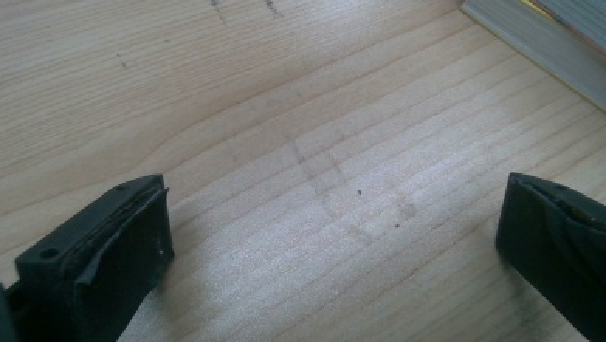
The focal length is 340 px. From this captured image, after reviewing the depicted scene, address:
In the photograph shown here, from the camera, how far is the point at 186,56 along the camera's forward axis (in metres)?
0.128

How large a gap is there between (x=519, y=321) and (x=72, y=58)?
17.2cm

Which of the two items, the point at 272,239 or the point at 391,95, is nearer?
the point at 272,239

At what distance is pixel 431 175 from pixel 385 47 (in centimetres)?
5.5

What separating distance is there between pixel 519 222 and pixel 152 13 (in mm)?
150

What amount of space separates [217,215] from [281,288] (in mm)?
28

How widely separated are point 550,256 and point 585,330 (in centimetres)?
1.4

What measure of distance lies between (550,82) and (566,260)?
0.084m

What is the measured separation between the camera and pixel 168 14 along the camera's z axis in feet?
0.451

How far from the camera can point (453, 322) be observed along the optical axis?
0.291 feet

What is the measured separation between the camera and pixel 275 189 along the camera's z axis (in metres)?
0.104

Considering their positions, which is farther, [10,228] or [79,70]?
[79,70]

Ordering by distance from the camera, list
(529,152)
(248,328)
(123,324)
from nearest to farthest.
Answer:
(123,324) < (248,328) < (529,152)

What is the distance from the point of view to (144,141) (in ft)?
0.365

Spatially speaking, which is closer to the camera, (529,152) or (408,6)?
(529,152)

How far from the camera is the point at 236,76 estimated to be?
0.123 m

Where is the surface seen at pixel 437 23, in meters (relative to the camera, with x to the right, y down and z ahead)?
(0.055, -0.060, 0.136)

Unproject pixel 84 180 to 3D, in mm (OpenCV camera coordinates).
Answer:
(-69, 3, 105)

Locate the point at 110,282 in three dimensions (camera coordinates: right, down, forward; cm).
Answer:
(-3.6, 2.1, 6.2)

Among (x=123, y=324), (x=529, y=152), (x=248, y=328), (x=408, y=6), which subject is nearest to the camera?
(x=123, y=324)

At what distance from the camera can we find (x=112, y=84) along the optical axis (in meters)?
0.122

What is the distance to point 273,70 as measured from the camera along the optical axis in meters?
0.125

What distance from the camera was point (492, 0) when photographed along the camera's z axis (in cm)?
12.6
